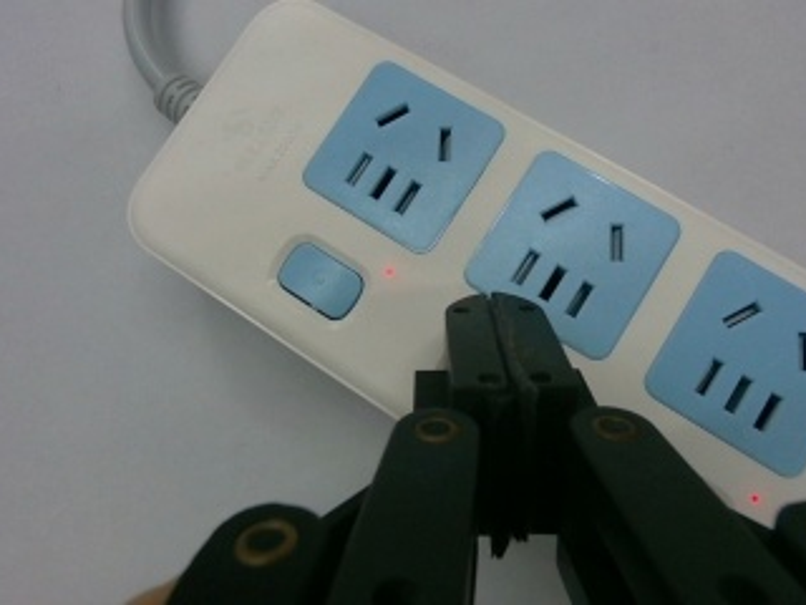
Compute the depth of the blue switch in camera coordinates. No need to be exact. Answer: 12 centimetres
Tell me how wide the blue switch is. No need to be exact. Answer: 1 centimetre
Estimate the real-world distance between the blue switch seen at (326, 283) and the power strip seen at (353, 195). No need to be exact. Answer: 2 centimetres
